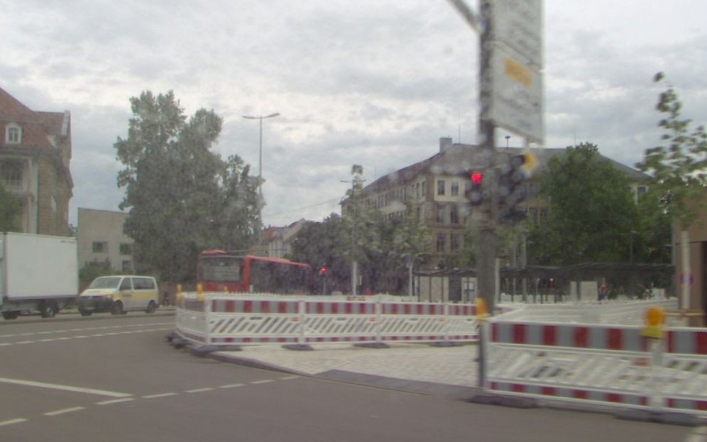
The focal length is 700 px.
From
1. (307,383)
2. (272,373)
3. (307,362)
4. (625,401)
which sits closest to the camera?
(625,401)

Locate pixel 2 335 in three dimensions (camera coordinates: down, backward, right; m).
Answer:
(2.93, -18.10, -9.31)

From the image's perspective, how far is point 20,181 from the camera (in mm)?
68938

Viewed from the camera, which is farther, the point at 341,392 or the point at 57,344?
the point at 57,344

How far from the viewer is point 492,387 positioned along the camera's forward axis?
915 cm

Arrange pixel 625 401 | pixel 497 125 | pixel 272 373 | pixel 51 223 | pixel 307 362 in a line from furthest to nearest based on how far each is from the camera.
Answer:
pixel 51 223
pixel 307 362
pixel 272 373
pixel 497 125
pixel 625 401

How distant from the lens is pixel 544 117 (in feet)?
37.6

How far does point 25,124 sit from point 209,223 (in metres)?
21.4

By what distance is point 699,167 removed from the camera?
46.0ft

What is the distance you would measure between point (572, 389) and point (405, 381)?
253 cm

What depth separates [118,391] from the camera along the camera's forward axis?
906 centimetres

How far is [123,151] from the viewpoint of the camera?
2937 inches

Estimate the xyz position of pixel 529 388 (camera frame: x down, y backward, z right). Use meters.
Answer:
(2.08, -8.90, 2.25)

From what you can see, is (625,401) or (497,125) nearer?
(625,401)

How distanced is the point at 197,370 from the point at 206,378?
3.63ft

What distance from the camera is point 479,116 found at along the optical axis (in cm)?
1058

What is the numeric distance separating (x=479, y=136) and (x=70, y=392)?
6.68 m

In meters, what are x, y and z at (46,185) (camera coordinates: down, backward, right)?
(-3.51, -72.22, -32.10)

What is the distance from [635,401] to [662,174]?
744cm

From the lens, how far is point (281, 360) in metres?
13.0

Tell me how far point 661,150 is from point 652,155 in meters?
0.31

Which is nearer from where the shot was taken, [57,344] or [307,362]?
[307,362]

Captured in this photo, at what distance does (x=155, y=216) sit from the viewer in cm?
7668
